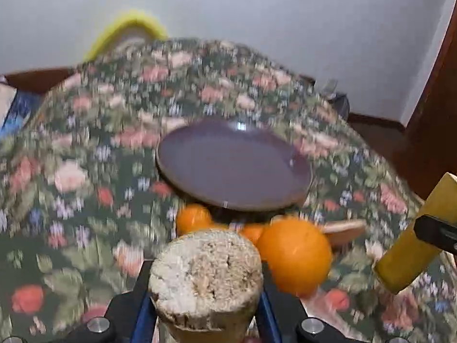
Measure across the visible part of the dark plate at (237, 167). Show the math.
Physical size ≈ 19.0 cm
Edge pixels: (158, 147), (310, 183)
Size in pixels = sqrt((310 - 158)^2 + (183 - 147)^2) = 156 px
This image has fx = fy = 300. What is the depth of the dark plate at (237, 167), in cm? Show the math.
Distance = focal length * physical size / size in pixels = 300 * 19.0 / 156 = 36.5 cm
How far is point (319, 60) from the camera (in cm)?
161.3
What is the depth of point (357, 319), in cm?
22.2
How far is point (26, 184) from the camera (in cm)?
27.5
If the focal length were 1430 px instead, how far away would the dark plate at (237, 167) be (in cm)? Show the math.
Distance = focal length * physical size / size in pixels = 1430 * 19.0 / 156 = 174.2 cm
